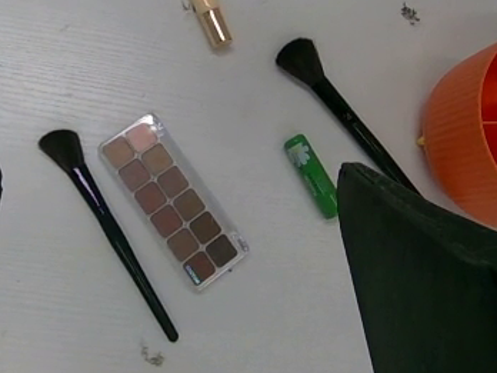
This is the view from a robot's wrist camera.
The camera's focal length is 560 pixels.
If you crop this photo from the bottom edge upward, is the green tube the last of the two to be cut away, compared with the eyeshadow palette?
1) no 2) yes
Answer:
2
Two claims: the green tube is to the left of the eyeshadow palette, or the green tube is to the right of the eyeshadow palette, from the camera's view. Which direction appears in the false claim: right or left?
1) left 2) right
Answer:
1
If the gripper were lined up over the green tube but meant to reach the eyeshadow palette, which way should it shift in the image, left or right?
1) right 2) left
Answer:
2
